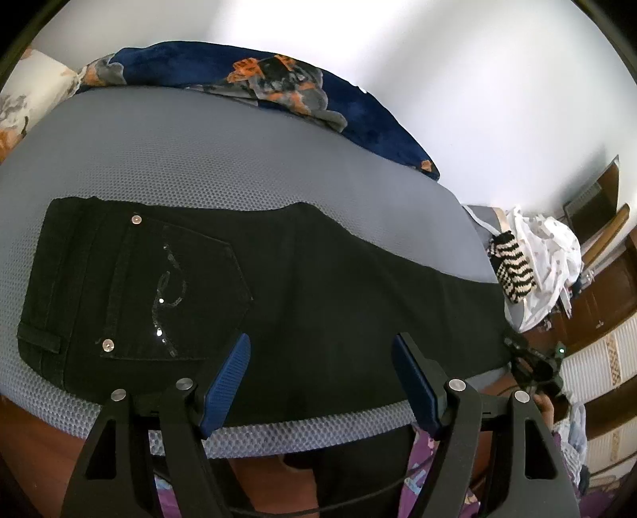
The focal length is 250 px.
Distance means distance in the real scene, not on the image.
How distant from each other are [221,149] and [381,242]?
0.290m

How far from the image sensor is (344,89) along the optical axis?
455mm

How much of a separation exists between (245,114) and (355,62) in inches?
12.15

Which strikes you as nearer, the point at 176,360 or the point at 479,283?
the point at 176,360

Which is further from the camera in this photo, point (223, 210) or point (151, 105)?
point (151, 105)

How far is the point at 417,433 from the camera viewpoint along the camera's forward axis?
0.229m

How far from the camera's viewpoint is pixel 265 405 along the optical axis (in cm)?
17.7

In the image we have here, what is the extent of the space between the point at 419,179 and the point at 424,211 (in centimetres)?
16.6

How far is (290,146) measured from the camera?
16.16 inches

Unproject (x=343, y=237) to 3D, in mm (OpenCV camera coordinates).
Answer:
(32, -39, 324)

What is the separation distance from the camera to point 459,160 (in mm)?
703

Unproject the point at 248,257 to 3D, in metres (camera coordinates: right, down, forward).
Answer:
(-0.072, -0.010, 0.240)

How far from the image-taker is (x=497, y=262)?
2.445ft

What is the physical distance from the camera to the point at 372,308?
0.287 m

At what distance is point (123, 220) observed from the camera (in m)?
0.180

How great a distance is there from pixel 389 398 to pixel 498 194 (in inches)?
40.27

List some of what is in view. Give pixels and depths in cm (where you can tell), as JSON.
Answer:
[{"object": "dark blue patterned blanket", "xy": [239, 72], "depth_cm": 36.9}, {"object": "grey mesh mattress", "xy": [199, 152]}, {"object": "sequinned back pocket", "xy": [179, 295], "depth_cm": 18.6}, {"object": "black-and-cream striped cloth", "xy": [514, 271], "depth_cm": 69.8}]

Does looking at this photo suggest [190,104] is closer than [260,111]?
Yes
